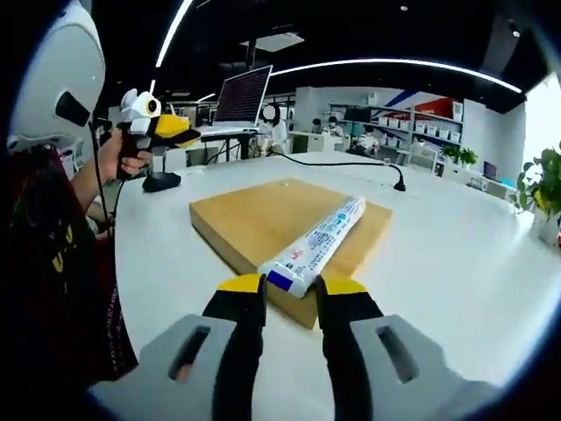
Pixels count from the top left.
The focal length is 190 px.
### Quick check: how far is the small wooden board seen at (253, 215) from the laptop seen at (240, 96), in cm?
My estimate is 64 centimeters.

### Tell me which of the black puck seen at (162, 181) and the white toothpaste tube seen at (317, 244) sits nearer to the lens.
Closer: the white toothpaste tube

### Determine whether the laptop seen at (240, 96) is located at a distance greater than 100 centimeters from the camera.
No.

### Checking: how far is the small wooden board seen at (253, 215) from my camera right now, in cm?
About 23 centimeters.

